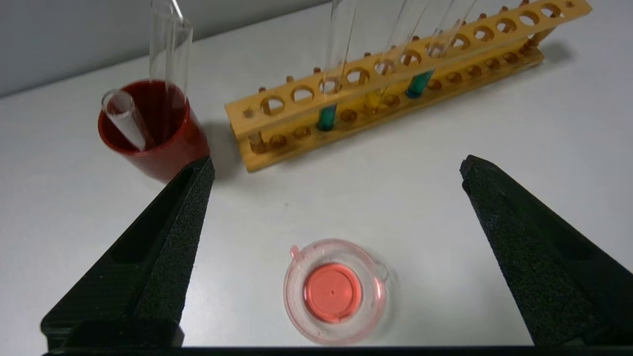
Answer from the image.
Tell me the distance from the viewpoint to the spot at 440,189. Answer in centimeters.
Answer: 36 centimeters.
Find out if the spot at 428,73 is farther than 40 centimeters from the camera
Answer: No.
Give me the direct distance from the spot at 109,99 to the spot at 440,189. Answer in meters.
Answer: 0.32 meters.
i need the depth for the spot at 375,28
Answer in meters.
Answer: 0.45 meters.
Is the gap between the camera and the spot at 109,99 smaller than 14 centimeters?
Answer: No.
